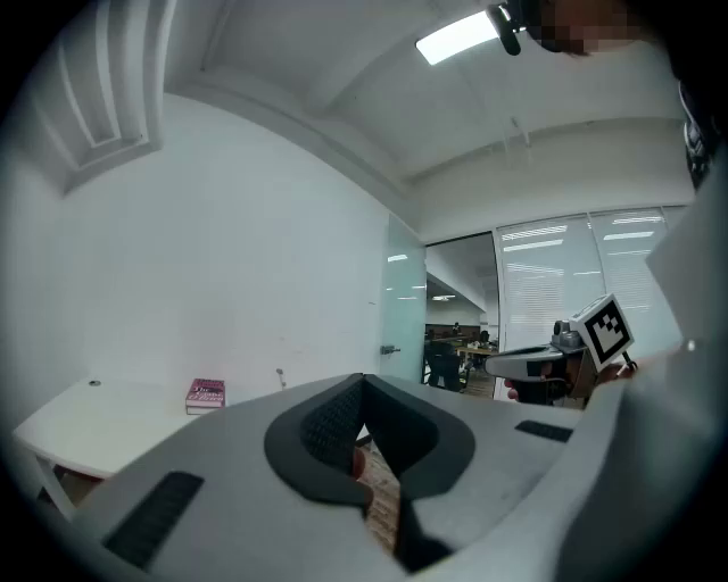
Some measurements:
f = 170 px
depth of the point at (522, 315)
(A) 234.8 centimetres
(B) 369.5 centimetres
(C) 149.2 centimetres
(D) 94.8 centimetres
C
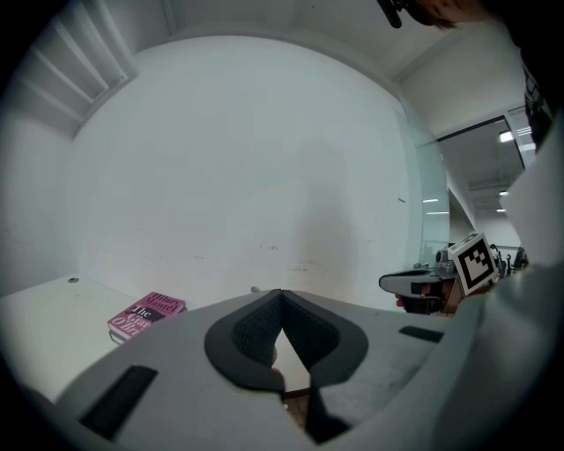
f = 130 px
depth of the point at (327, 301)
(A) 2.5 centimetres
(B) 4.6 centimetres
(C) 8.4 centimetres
C
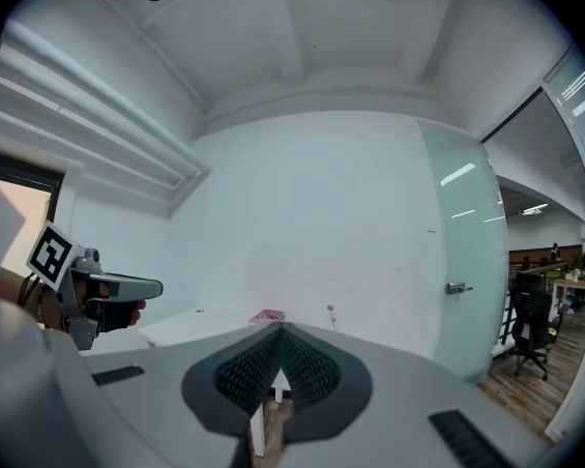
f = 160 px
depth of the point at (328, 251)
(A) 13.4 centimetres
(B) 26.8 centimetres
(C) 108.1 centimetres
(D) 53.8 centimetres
C
